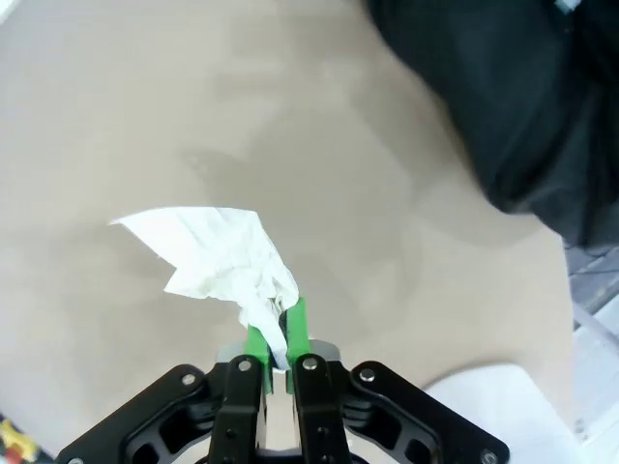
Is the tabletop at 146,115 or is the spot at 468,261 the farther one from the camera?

The spot at 468,261

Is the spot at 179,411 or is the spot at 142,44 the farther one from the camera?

The spot at 142,44

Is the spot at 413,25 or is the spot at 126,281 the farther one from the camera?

The spot at 126,281

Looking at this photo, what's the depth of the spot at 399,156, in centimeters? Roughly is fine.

19cm

